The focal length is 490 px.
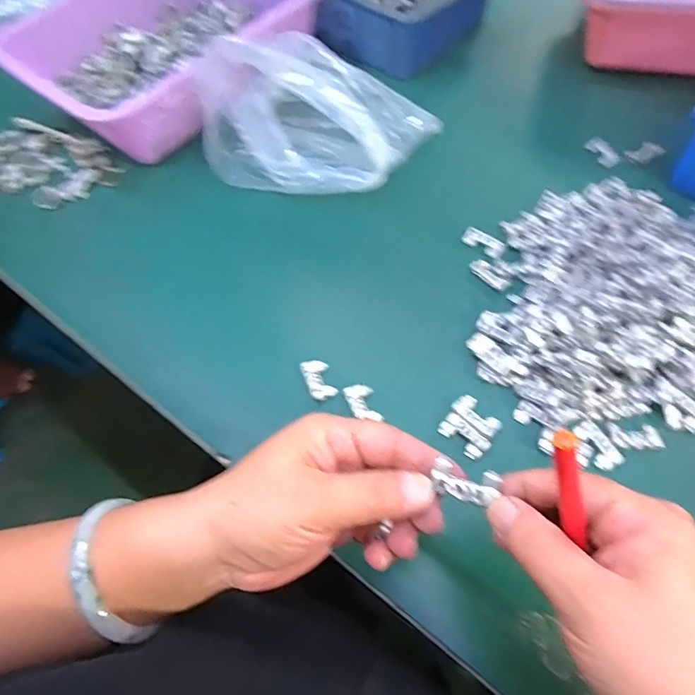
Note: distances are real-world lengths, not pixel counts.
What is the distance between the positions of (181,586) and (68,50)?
61.6 centimetres

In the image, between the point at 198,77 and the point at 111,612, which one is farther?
the point at 198,77

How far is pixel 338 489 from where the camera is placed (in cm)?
21.5

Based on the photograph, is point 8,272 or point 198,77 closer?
point 198,77

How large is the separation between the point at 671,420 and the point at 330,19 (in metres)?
0.531

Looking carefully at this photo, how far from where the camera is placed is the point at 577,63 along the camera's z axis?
0.545m

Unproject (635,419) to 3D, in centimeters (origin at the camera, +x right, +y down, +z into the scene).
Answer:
(20.0, 5.0, 34.2)

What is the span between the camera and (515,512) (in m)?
0.212

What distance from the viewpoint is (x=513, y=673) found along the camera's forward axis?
32.6cm

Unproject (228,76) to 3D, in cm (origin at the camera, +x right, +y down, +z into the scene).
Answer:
(-11.0, -25.1, 45.6)

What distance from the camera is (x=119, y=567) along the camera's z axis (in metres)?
0.219

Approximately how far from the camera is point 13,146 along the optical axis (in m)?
0.517

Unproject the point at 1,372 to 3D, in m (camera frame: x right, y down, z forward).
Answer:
(-0.705, 0.051, 1.001)

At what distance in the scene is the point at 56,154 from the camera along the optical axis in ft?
1.684

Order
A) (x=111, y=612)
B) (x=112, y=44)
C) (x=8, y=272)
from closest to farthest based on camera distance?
(x=111, y=612) → (x=8, y=272) → (x=112, y=44)

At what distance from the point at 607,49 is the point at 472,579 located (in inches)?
20.51

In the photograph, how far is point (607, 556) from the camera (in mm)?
192

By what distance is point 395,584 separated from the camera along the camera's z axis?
0.378 m

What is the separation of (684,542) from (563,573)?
0.144 ft

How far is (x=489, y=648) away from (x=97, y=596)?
26.1 cm

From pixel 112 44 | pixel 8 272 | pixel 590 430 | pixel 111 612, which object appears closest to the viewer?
pixel 111 612

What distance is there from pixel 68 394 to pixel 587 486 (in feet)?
4.030

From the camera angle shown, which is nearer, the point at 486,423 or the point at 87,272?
the point at 486,423
